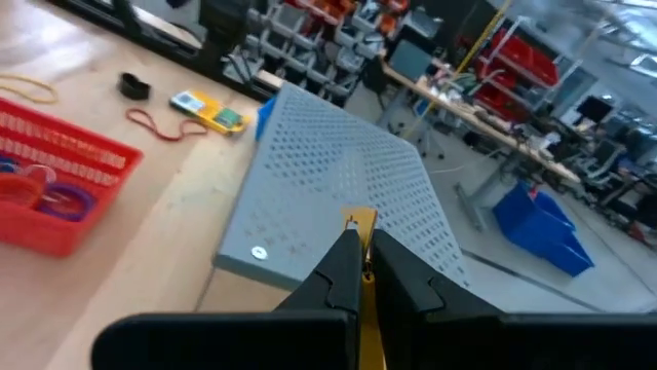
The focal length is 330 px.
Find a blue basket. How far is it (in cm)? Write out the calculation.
Pixel: (537, 226)
Edge pixels: (506, 195), (582, 271)
Span in pixels = sqrt((582 - 506)^2 + (271 - 195)^2) = 107 px
True span: about 98.7 cm
Distance from the camera = focal length * true span / span in pixels = 330 * 98.7 / 107 = 304.4 cm
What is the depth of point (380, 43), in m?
2.132
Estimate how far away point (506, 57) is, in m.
4.087
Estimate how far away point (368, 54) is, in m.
2.135
